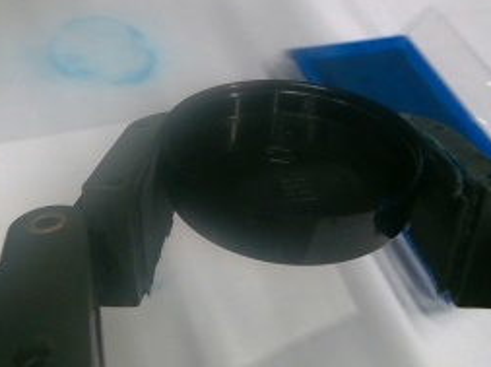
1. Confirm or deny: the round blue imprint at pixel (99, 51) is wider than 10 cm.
No.
